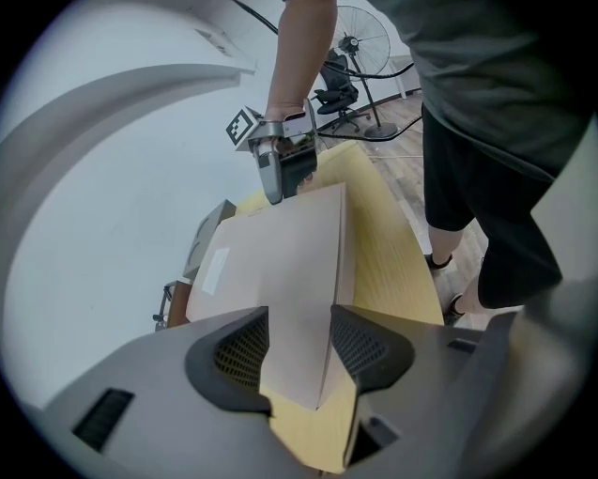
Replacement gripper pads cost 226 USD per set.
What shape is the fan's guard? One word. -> Round
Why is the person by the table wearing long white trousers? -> They're not, they're wearing black shorts
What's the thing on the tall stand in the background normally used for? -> Blowing air to cool people
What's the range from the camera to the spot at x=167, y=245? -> 37.7 cm
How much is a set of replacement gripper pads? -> 226 USD
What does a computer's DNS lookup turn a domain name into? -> An IP address
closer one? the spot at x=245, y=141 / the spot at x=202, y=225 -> The spot at x=245, y=141
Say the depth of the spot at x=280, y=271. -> 14.9 cm
